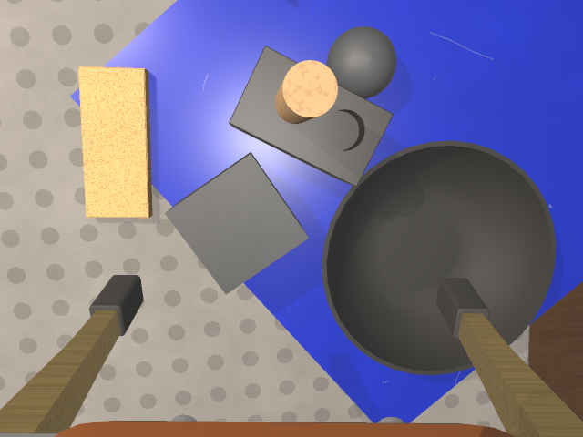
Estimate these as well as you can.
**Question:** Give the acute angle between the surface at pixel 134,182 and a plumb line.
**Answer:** around 90 deg

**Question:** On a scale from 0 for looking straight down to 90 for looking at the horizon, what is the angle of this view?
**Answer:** around 11 deg

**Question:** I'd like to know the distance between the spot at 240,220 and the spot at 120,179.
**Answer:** around 0.092m

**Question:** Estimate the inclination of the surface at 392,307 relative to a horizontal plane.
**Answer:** around 33 deg

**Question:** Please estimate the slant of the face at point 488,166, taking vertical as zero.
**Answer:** around 27 deg

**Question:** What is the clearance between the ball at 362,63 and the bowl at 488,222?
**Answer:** around 0.039m

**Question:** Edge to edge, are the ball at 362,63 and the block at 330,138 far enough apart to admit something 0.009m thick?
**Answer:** no

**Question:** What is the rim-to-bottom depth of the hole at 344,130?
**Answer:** around 0.014m

